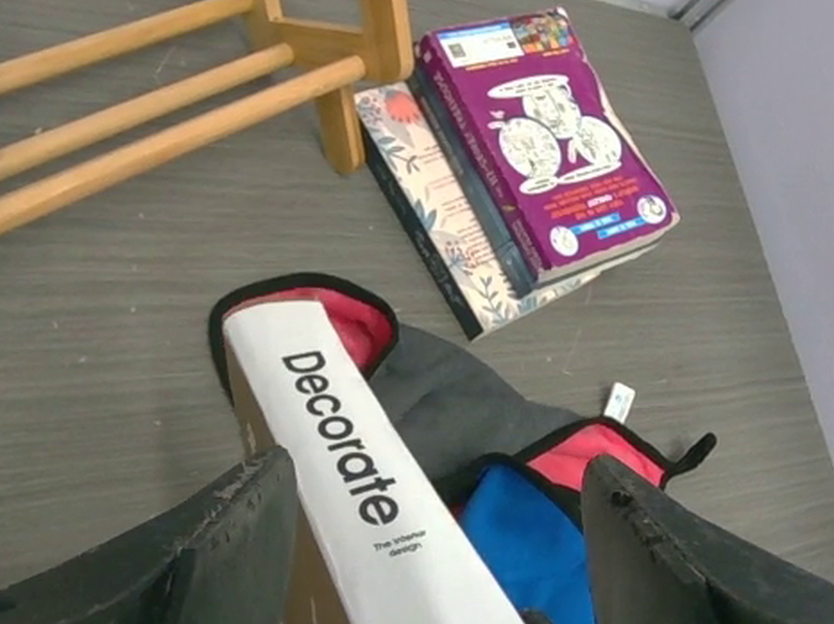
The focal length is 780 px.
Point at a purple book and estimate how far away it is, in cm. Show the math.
Pixel: (584, 202)
Opposite edges: (485, 23), (611, 258)
Apparent size = sqrt((611 - 485)^2 + (258 - 23)^2) = 267 px
Physical size: about 20.1 cm
Depth = focal length * physical size / apparent size = 780 * 20.1 / 267 = 58.7 cm
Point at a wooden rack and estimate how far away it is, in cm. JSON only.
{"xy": [346, 52], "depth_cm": 48.3}
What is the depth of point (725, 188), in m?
0.767
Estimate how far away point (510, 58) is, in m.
0.577
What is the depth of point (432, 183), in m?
0.562
